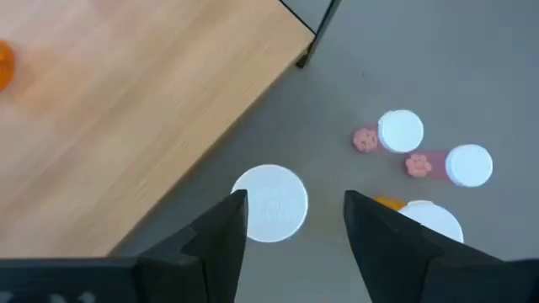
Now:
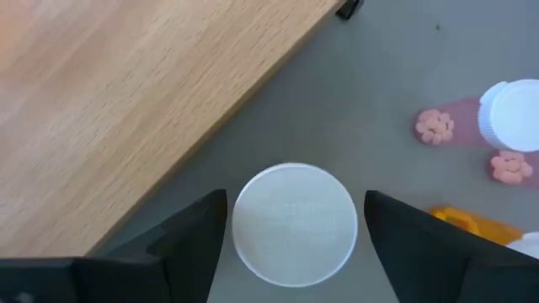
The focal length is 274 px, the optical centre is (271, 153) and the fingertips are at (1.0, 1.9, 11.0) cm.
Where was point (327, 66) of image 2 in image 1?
[290, 101]
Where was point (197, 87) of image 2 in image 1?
[200, 120]
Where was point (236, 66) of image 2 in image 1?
[227, 105]
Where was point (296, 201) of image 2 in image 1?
[270, 190]
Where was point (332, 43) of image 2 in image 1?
[293, 84]
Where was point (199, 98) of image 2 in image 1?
[202, 127]
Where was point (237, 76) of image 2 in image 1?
[228, 111]
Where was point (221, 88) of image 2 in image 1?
[217, 120]
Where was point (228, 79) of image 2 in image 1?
[222, 114]
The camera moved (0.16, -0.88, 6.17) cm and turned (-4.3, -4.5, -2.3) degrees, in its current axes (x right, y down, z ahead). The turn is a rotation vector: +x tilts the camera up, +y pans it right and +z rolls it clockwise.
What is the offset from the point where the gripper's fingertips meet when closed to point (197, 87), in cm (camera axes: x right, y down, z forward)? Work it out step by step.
Match in image 1: (200, 120)
Lens distortion: small
Without the rotation = (200, 120) rotated by (4.3, 4.5, 2.3) degrees = (224, 97)
Disparity in x = 224 - 197 = 27 px
Pixels from centre = 224 - 271 = -47 px
Depth = (focal length · move right - pixels from centre · move ahead) / disparity = (274 · 0.16 - (-47) · 6.17) / 27 = (43.84 - (-289.99)) / 27 = 333.83 / 27 = 12.4 cm
Right of the camera = (x - centre x) · depth / focal length = (197 - 271) · 12.4 / 274 = -3.3 cm
Down from the camera = (y - centre y) · depth / focal length = (87 - 153) · 12.4 / 274 = -3.0 cm
From the fingertips = (right, down, depth) - fingertips = (-3.3, -3.0, 12.4) - (1.0, 1.9, 11.0) = (-4.3, -4.9, 1.4) cm
Between the fingers? no
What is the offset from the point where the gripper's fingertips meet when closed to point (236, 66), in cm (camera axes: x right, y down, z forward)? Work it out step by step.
Match in image 1: (227, 105)
Lens distortion: small
Without the rotation = (227, 105) rotated by (4.3, 4.5, 2.3) degrees = (251, 83)
Disparity in y = 83 - 66 = 17 px
Pixels from centre = 83 - 153 = -70 px
Depth = (focal length · move down - pixels from centre · move ahead) / disparity = (274 · (-0.88) - (-70) · 6.17) / 17 = (-241.12 - (-431.9)) / 17 = 190.78 / 17 = 11.2 cm
Right of the camera = (x - centre x) · depth / focal length = (236 - 271) · 11.2 / 274 = -1.4 cm
Down from the camera = (y - centre y) · depth / focal length = (66 - 153) · 11.2 / 274 = -3.6 cm
From the fingertips = (right, down, depth) - fingertips = (-1.4, -3.6, 11.2) - (1.0, 1.9, 11.0) = (-2.4, -5.5, 0.2) cm
Between the fingers? no
